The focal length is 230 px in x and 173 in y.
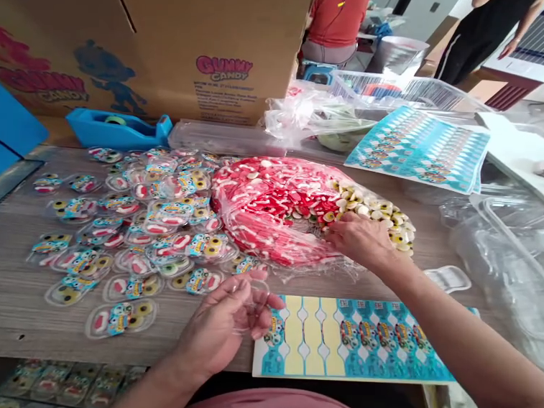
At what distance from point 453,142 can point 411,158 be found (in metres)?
0.16

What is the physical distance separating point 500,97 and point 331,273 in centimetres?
327.2

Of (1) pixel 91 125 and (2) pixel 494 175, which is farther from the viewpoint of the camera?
(2) pixel 494 175

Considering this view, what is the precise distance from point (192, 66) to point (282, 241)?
459 millimetres

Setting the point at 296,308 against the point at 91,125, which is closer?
the point at 296,308

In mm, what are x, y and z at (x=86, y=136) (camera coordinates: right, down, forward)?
(-413, -201, 489)

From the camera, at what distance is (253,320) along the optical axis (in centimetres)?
29.2

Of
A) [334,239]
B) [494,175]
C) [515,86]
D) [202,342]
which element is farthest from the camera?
[515,86]

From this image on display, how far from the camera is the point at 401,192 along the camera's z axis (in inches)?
21.81

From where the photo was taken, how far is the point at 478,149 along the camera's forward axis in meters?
0.51

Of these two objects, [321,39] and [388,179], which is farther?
[321,39]

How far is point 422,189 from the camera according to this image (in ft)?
1.72

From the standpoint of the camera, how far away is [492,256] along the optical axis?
1.338ft

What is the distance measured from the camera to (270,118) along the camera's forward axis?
441 mm

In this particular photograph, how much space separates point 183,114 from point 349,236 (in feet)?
1.71

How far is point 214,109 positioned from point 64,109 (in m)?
0.38

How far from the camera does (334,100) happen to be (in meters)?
0.62

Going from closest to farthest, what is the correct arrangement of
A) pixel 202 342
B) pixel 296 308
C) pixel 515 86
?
pixel 202 342, pixel 296 308, pixel 515 86

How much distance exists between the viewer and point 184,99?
0.49 meters

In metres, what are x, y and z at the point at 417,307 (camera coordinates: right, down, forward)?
(0.184, 0.173, 0.299)

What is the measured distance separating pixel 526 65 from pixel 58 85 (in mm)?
3243

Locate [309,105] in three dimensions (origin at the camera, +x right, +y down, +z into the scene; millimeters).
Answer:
(88, -304, 512)

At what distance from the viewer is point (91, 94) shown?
49.5 cm
